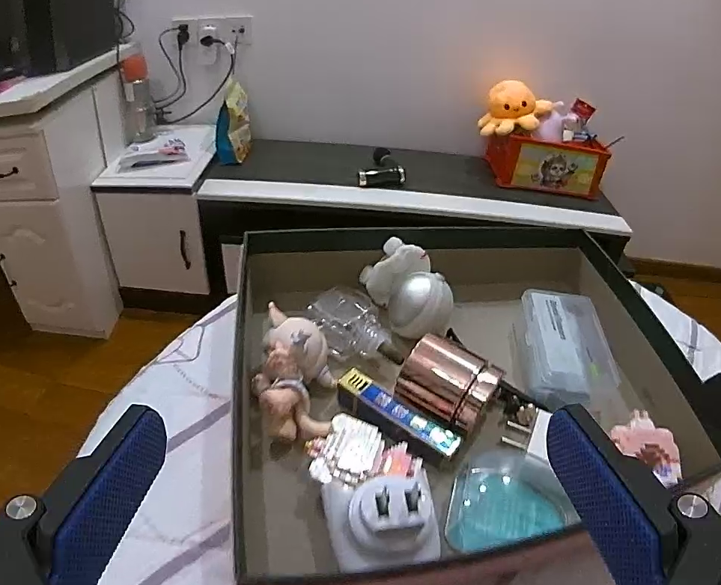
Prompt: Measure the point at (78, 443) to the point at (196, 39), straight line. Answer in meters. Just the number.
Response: 1.148

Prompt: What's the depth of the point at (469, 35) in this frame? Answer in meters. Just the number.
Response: 1.149

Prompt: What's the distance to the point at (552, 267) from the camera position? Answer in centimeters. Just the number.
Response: 36.9

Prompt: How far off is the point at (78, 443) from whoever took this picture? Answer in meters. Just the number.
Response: 0.940

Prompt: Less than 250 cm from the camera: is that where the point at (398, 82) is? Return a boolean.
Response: True

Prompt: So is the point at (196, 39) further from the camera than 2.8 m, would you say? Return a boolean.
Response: False

